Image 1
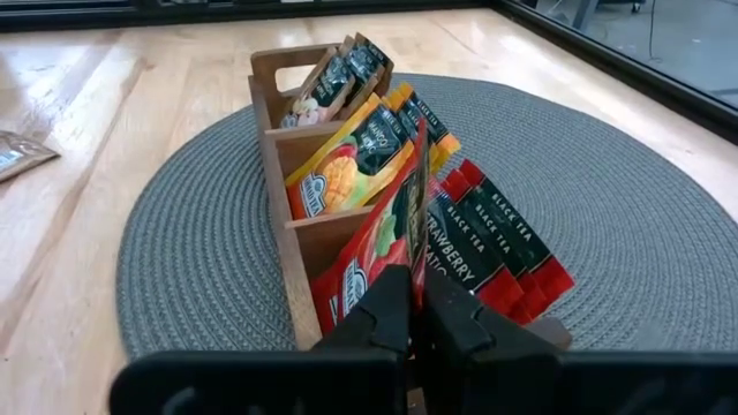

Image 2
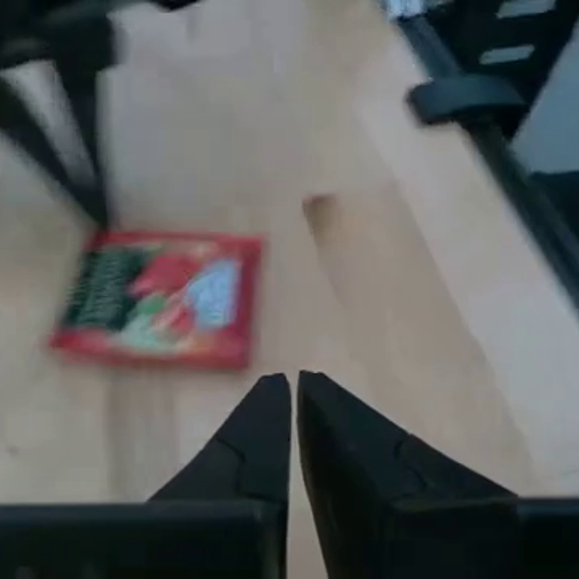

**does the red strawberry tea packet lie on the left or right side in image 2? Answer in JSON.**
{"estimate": "left"}

